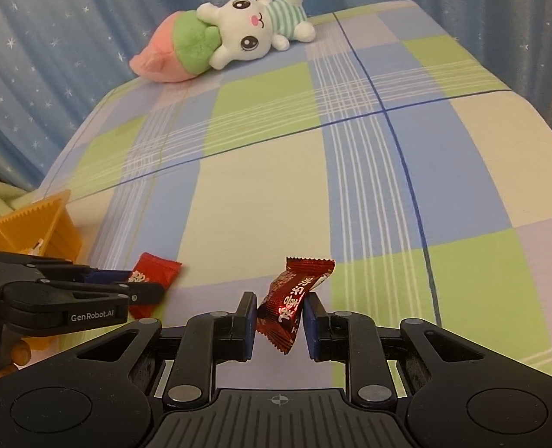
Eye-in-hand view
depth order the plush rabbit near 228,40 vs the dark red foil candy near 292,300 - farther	plush rabbit
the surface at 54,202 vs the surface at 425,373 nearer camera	surface at 425,373
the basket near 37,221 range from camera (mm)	374
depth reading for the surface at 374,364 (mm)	67
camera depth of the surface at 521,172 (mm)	221
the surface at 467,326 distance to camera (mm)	177
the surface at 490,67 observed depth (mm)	697
